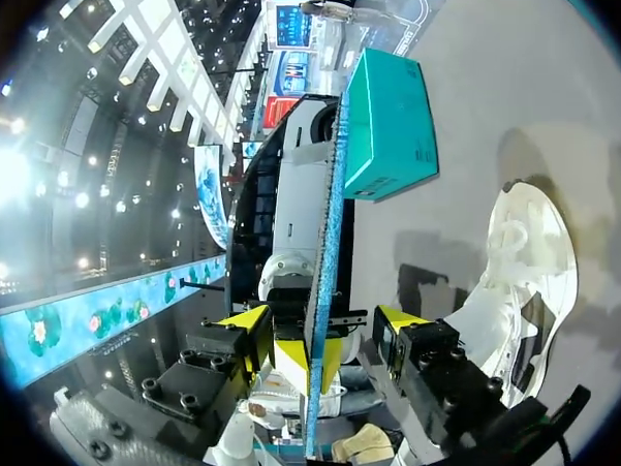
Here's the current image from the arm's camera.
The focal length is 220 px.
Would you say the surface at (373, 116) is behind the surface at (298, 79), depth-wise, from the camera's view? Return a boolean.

false

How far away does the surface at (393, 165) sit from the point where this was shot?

1.2 feet from the camera.

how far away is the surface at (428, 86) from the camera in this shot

It's 1.1 feet away.

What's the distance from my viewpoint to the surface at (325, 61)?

Roughly 15.7 feet from the viewpoint.

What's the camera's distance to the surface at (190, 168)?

18.9 feet.

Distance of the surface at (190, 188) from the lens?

About 19.4 feet.

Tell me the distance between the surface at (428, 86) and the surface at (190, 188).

Looks like 22.6 feet.

